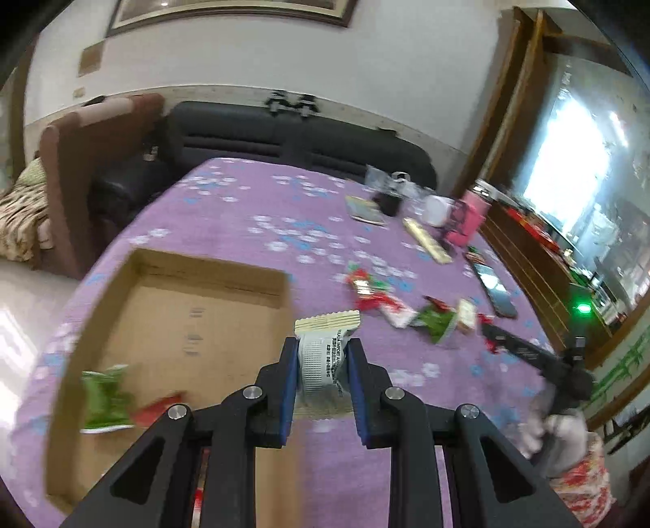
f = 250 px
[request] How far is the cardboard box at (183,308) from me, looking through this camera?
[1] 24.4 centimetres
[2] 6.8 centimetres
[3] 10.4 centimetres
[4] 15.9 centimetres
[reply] [1] 24.4 centimetres
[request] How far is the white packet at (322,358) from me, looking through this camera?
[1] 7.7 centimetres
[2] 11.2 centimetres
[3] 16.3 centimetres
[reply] [2] 11.2 centimetres
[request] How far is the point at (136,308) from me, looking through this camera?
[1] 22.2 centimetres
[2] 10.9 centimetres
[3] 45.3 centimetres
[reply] [1] 22.2 centimetres
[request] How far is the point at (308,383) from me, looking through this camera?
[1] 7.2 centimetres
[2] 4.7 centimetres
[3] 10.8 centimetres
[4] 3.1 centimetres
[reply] [3] 10.8 centimetres
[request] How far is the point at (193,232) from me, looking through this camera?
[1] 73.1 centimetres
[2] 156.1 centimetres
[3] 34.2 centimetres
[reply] [3] 34.2 centimetres
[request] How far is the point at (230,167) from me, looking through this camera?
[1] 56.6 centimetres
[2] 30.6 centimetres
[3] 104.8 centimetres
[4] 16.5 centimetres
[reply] [1] 56.6 centimetres
